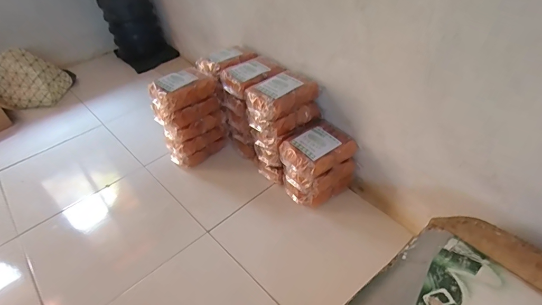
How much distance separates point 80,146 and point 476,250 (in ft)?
4.71

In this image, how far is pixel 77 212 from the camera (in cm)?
106.5

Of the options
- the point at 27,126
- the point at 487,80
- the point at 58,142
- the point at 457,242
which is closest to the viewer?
the point at 487,80

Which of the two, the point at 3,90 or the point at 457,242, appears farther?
the point at 3,90

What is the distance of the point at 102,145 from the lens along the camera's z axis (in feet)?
4.87

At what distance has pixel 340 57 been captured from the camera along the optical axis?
784 mm

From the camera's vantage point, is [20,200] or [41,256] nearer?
[41,256]

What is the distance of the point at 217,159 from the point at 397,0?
0.74 metres

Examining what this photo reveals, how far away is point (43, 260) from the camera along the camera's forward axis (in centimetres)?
105.6

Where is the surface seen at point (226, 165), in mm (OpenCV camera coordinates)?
(-146, 43, 1099)

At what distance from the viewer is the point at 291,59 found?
0.98 m

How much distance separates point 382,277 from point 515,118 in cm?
32.9

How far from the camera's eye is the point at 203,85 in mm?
990

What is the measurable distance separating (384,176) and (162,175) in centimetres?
69.3

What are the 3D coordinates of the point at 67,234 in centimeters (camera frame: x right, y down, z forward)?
(-65.2, 26.1, 106.3)

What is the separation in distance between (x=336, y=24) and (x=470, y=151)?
38.9 centimetres

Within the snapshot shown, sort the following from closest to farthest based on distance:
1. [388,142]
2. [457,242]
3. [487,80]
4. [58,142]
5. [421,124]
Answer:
[487,80] → [457,242] → [421,124] → [388,142] → [58,142]

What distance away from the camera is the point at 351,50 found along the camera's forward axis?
0.74 metres

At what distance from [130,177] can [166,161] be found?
0.415 feet

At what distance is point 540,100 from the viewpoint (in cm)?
46.8

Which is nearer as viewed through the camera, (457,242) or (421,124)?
(457,242)

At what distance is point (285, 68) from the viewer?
100.8cm

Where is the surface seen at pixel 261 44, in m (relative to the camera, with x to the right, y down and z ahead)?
(-0.032, -0.355, 1.092)
